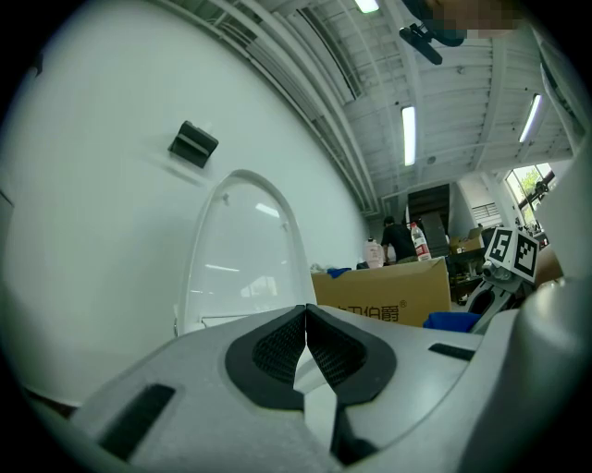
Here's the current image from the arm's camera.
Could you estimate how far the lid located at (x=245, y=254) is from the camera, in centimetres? 38.0 centimetres
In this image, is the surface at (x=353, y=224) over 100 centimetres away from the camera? yes
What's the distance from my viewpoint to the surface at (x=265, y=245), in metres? 0.454 metres
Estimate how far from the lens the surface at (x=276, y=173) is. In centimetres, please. 89.3 centimetres
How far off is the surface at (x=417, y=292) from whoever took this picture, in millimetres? 486 millimetres
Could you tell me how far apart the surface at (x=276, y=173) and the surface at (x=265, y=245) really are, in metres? 0.638 metres
